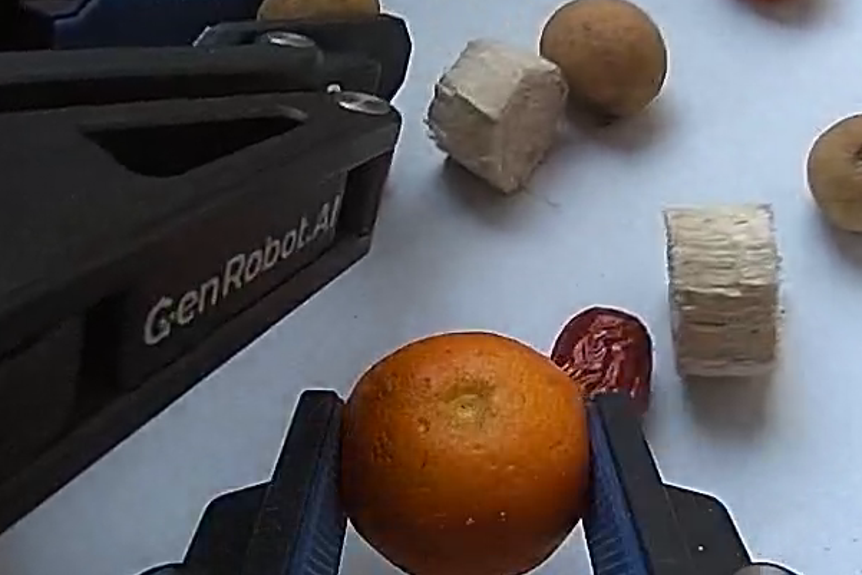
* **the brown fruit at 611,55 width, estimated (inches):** 1
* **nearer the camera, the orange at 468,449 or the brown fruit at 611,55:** orange
